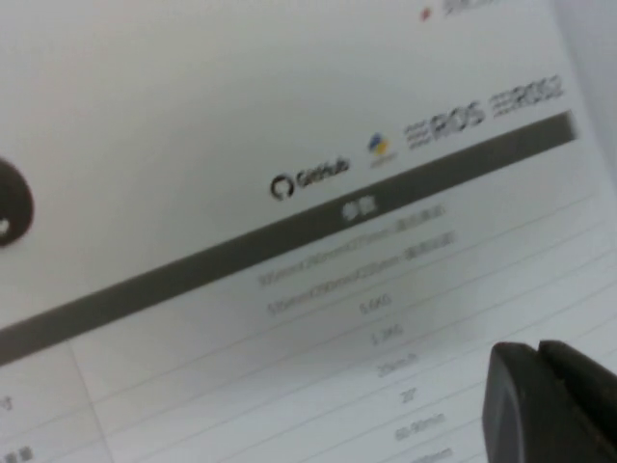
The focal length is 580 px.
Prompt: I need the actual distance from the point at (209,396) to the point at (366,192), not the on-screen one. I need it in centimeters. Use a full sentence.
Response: Taking depth into account, the point at (209,396) and the point at (366,192) are 7.1 cm apart.

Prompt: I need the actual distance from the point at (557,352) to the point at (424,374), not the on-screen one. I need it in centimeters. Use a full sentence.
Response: Taking depth into account, the point at (557,352) and the point at (424,374) are 6.3 cm apart.

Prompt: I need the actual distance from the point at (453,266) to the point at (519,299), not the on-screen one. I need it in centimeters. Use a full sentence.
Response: Taking depth into account, the point at (453,266) and the point at (519,299) are 2.2 cm apart.

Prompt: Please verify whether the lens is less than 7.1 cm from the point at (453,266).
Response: no

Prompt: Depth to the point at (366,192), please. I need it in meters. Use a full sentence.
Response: The depth of the point at (366,192) is 0.166 m.

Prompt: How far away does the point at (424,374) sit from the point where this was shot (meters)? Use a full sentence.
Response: The estimated depth of the point at (424,374) from the camera is 0.165 m.

